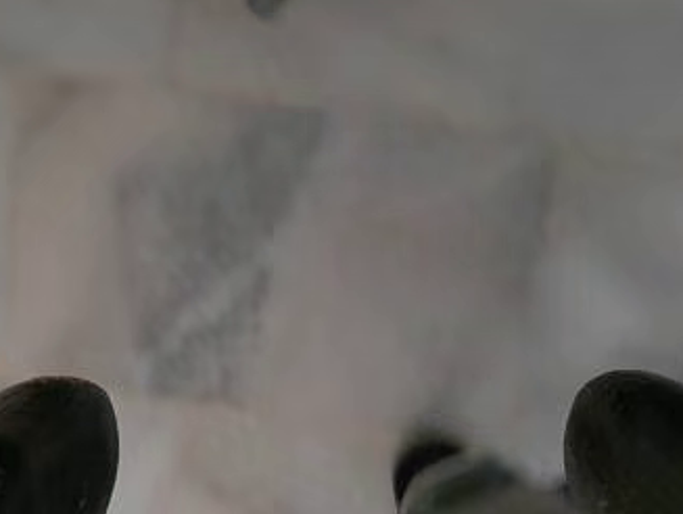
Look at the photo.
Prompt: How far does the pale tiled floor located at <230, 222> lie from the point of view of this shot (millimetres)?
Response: 681 millimetres.

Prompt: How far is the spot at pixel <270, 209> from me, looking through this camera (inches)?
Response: 26.7 inches.

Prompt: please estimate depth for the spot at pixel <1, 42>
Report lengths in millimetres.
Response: 772 millimetres.

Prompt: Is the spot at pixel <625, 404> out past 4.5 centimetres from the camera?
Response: Yes.

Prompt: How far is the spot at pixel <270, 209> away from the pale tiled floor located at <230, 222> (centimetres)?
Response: 3.3 centimetres.

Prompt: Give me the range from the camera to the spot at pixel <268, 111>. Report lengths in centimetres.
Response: 69.0 centimetres.

